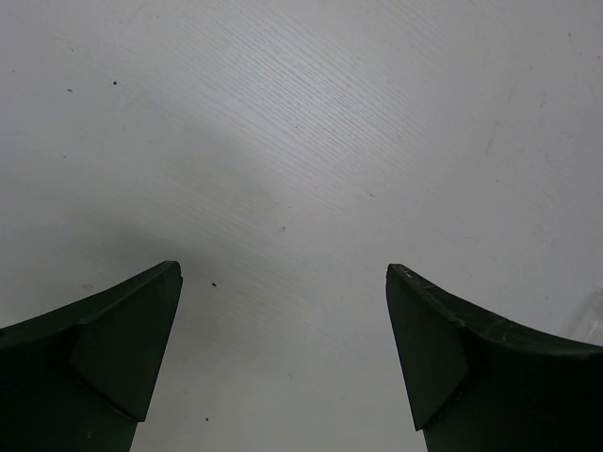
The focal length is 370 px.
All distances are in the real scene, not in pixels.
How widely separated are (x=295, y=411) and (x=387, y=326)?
0.351ft

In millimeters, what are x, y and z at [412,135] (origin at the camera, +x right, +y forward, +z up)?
(92, 288, 74)

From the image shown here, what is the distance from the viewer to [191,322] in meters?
0.277

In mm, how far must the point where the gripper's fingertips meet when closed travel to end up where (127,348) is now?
63

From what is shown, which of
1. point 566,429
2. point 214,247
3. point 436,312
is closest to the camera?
point 566,429

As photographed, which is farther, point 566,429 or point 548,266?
point 548,266

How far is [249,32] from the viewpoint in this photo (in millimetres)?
247

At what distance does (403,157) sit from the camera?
0.951 ft

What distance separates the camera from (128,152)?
9.65 inches

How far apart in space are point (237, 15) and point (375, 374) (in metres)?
0.301

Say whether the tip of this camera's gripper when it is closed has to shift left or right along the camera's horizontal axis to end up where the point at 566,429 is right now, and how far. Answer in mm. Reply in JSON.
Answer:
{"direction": "right", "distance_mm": 45}

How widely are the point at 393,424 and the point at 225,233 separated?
237 mm

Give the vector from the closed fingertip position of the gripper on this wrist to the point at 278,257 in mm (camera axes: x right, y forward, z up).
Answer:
(-7, 133, -5)

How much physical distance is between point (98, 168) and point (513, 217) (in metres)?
0.334

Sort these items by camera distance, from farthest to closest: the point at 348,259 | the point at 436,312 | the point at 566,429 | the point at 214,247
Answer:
the point at 348,259 > the point at 214,247 > the point at 436,312 > the point at 566,429

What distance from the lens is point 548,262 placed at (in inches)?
13.51

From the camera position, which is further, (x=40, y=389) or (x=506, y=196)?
(x=506, y=196)

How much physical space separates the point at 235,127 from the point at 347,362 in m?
0.211

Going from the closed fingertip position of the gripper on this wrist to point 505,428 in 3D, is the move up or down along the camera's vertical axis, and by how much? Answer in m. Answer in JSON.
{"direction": "down", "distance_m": 0.020}

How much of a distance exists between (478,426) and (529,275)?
0.321 meters

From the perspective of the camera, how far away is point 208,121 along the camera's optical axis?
0.829 feet

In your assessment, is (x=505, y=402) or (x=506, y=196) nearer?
(x=505, y=402)

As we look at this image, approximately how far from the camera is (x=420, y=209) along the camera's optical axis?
302 millimetres

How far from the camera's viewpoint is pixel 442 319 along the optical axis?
3.56 inches

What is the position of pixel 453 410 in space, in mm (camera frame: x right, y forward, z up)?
(37, 86, -42)

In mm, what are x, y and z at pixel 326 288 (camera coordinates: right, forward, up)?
(26, 296, -47)

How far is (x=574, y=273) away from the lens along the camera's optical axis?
353 mm
